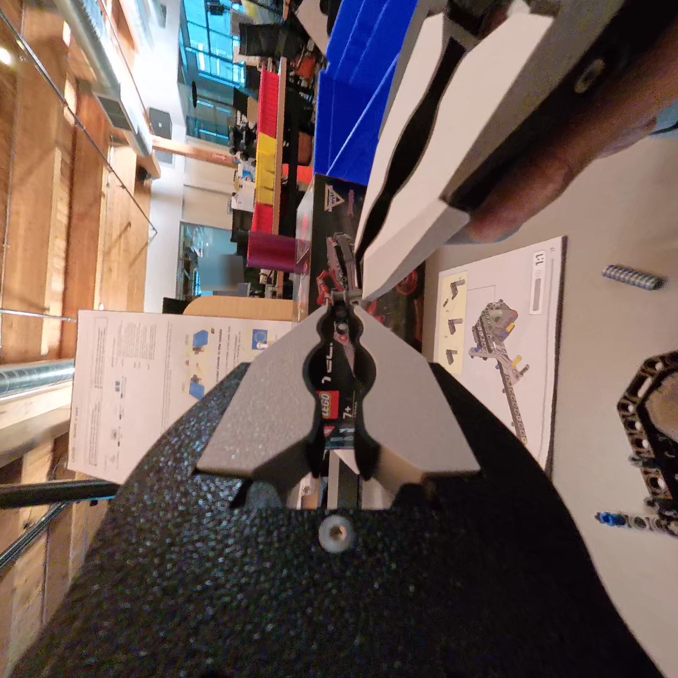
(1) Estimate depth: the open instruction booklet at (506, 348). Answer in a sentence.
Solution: Along the camera's viewing axis, the open instruction booklet at (506, 348) is 23.0 centimeters out.
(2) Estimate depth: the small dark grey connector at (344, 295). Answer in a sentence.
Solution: Along the camera's viewing axis, the small dark grey connector at (344, 295) is 14.3 centimeters out.
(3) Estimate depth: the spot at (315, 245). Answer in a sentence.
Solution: Along the camera's viewing axis, the spot at (315, 245) is 29.4 centimeters out.
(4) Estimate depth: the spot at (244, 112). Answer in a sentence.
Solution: Along the camera's viewing axis, the spot at (244, 112) is 391.6 centimeters out.
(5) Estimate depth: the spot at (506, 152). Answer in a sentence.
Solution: Along the camera's viewing axis, the spot at (506, 152) is 7.4 centimeters out.
